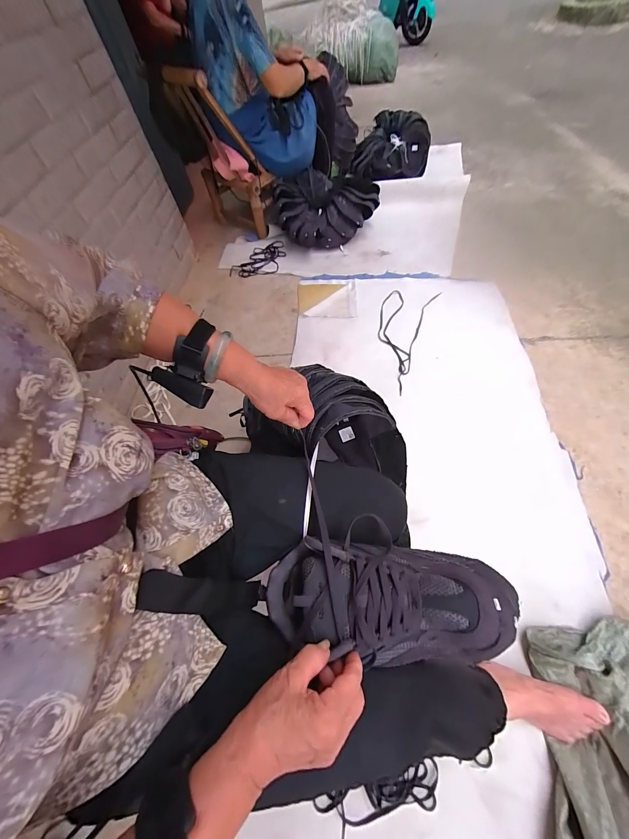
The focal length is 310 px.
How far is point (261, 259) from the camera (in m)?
1.356
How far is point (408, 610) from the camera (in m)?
0.316
